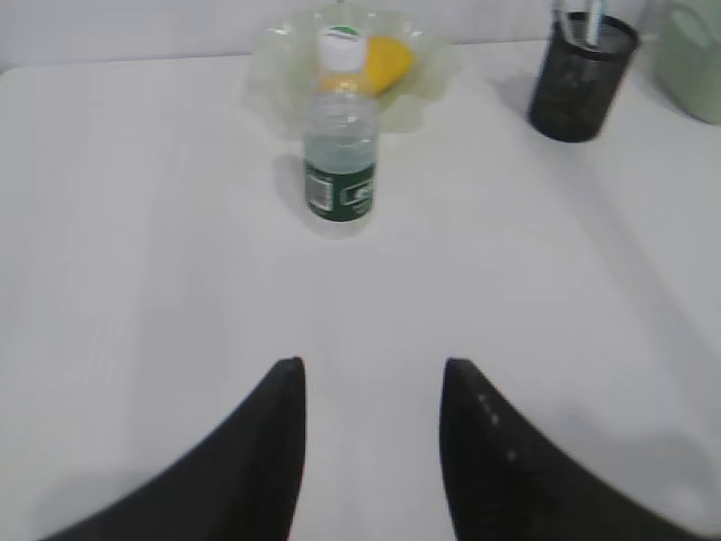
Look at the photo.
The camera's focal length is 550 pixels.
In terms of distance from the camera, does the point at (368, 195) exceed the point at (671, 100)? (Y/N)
N
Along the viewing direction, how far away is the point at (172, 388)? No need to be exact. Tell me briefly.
The point at (172, 388) has a depth from the camera of 38 centimetres.
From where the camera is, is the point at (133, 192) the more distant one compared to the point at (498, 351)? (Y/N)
Y
